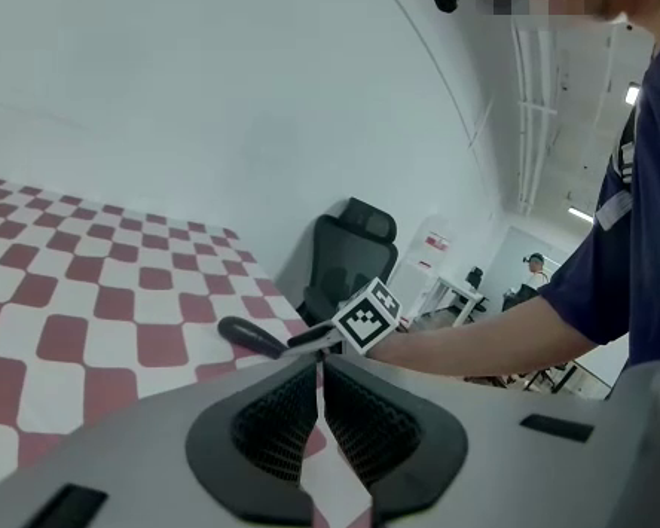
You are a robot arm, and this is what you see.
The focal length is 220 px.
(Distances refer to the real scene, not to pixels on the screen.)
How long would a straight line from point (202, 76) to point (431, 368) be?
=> About 93.7 cm.
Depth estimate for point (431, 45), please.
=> About 96.3 cm.
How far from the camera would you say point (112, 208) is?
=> About 50.0 cm.
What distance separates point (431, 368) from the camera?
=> About 30.4 cm.
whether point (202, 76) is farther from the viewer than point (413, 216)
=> No.
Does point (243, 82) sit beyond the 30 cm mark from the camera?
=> Yes.
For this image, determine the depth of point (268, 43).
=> About 55.3 cm.
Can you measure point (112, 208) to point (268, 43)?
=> About 76.4 cm.
